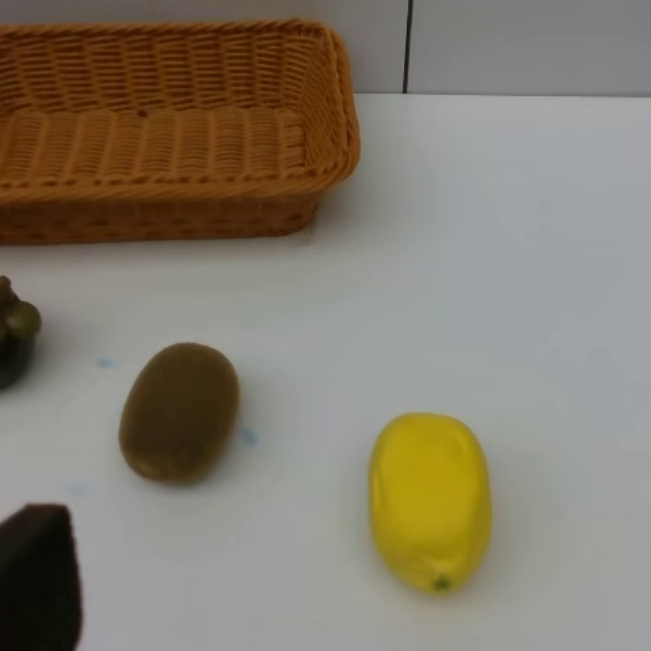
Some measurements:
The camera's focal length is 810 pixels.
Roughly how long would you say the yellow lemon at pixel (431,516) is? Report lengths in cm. 8.2 cm
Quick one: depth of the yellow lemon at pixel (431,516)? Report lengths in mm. 357 mm
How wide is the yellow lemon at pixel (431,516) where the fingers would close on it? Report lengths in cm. 5.4 cm
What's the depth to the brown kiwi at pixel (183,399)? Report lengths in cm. 41.6 cm
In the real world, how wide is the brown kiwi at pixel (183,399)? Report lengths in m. 0.054 m
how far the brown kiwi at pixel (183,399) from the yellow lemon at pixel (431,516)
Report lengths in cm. 14.2 cm
